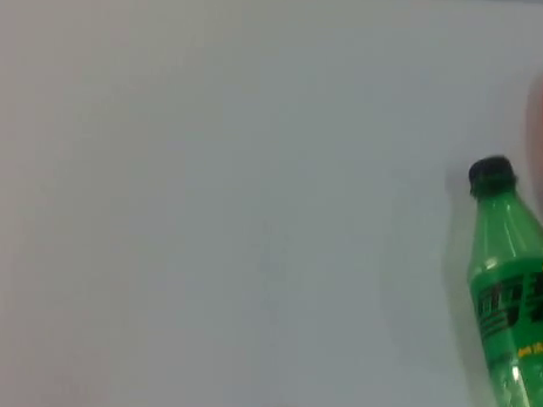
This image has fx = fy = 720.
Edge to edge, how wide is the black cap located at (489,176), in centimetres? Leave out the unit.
2.8
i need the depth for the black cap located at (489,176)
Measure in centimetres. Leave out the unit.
48.1
